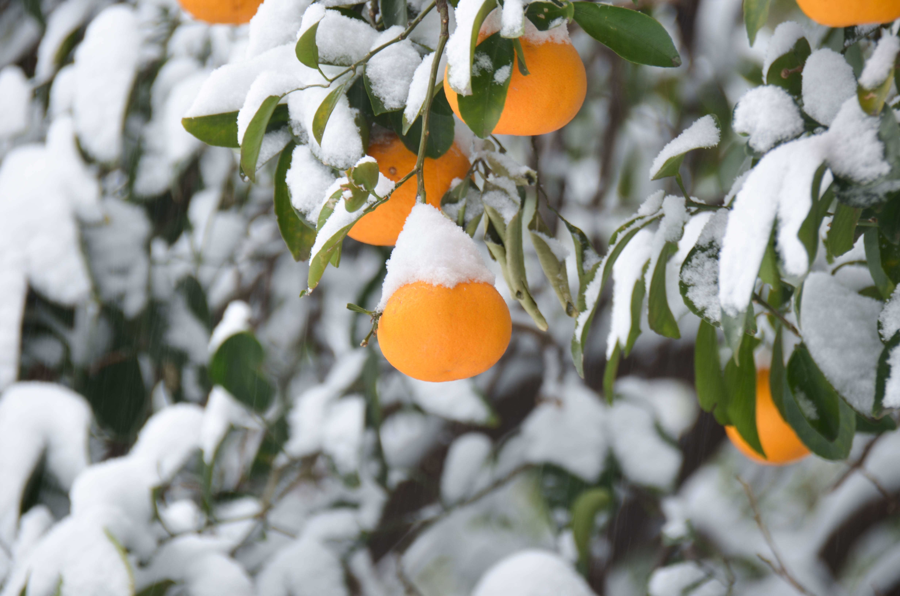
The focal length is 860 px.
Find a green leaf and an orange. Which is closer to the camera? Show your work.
Green leaf: at (743, 393), depth ≈ 56.4 cm
Orange: at (539, 90), depth ≈ 43.3 cm
Comparison: 43.3 < 56.4
Closer: orange
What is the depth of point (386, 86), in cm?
44.2
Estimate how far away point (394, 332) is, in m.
0.441
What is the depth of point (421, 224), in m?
0.429
